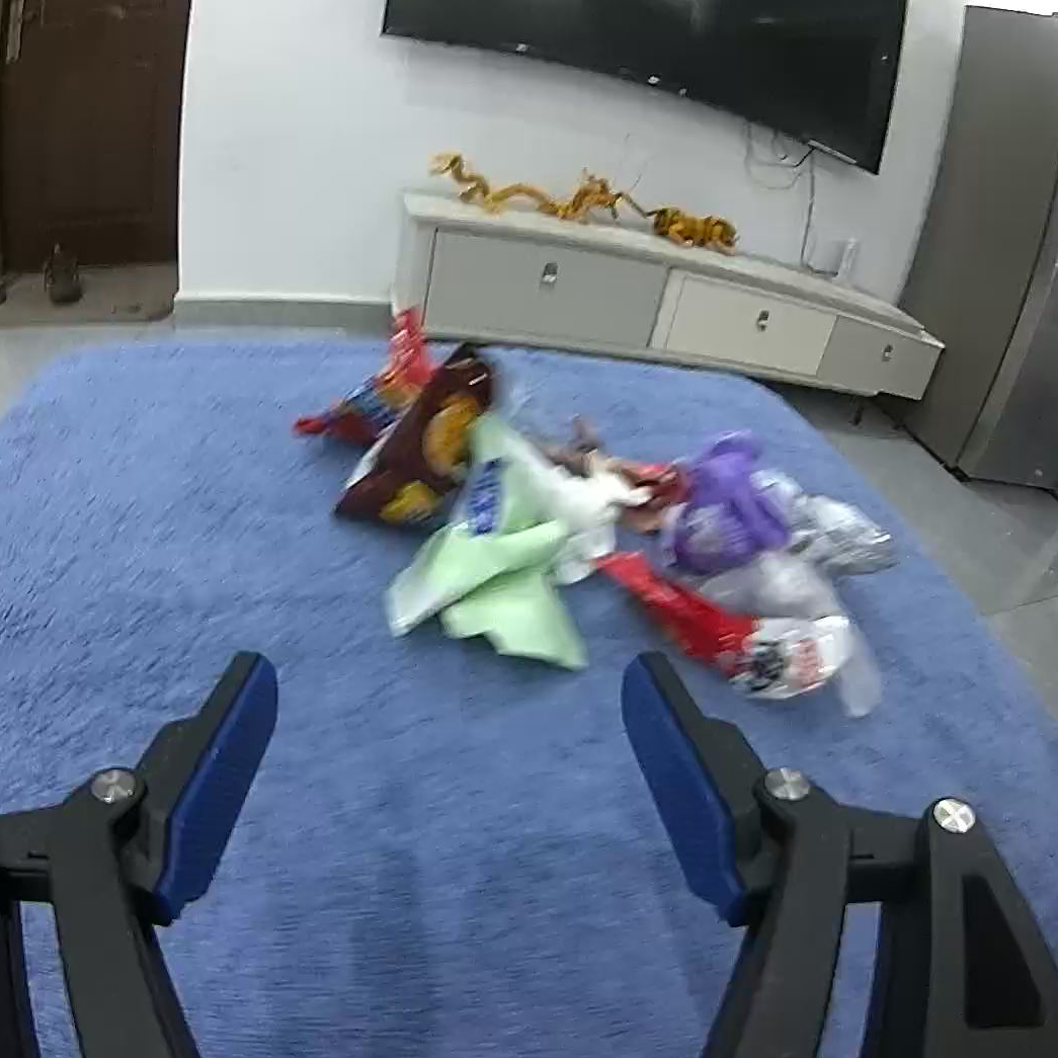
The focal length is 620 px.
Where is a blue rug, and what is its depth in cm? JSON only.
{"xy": [445, 921], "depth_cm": 14.5}
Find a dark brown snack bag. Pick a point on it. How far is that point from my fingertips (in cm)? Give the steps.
Where the fingertips would meet: at (449, 657), depth ≈ 13.1 cm
Dark brown snack bag: at (406, 478), depth ≈ 24.8 cm
Forward = object depth - fingertip depth = 24.8 - 13.1 = 11.7 cm
Right of the fingertips ≈ -1.7 cm
Down from the fingertips ≈ -4.2 cm
Straight-line distance = √(forward² + right² + down²) = √(11.7² + (-1.7)² + (-4.2)²) = 12.5 cm
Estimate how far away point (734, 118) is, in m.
1.410
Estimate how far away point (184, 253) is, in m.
1.485
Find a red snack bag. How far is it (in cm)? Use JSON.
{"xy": [372, 410], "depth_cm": 29.8}
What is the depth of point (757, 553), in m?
0.240
